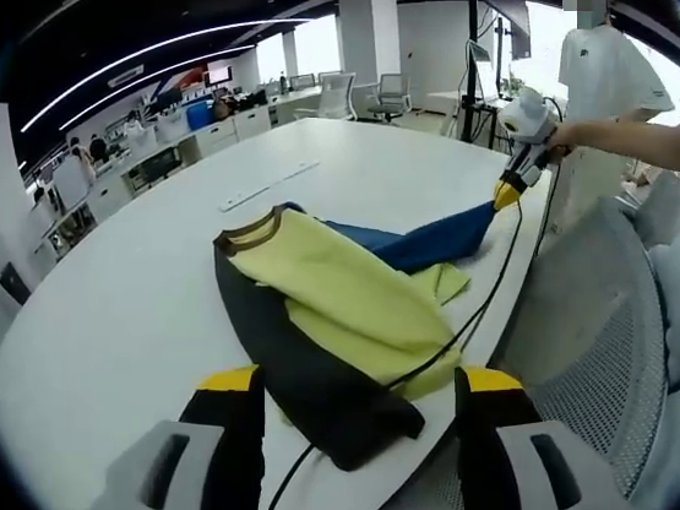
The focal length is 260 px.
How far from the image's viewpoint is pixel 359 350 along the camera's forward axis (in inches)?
10.43

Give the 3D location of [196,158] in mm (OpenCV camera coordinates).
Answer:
(-1444, -953, 2174)

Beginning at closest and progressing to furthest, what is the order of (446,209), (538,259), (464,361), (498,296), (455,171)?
(464,361) → (498,296) → (538,259) → (446,209) → (455,171)

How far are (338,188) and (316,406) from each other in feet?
1.495

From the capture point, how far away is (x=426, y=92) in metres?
4.055

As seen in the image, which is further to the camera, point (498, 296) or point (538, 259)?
point (538, 259)

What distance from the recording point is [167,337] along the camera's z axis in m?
0.304

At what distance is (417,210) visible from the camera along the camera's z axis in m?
0.464

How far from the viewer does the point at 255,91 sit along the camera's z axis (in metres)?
2.354

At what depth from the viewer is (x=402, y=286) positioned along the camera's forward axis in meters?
0.303

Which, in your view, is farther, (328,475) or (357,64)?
(357,64)

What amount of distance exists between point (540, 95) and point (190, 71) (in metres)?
8.086

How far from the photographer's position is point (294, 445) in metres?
0.194

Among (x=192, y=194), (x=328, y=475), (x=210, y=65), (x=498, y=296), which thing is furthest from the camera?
(x=210, y=65)

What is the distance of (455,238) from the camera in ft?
1.126

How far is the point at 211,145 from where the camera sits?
204.3cm

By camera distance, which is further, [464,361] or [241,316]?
[241,316]

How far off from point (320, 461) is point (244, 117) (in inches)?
104.39

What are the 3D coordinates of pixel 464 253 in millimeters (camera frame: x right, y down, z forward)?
(183, -3, 349)

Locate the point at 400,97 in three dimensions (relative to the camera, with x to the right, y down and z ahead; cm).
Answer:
(79.9, -220.9, 307.4)

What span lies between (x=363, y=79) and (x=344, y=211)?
4.226 m

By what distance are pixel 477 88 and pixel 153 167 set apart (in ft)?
10.819

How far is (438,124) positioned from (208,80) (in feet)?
14.143
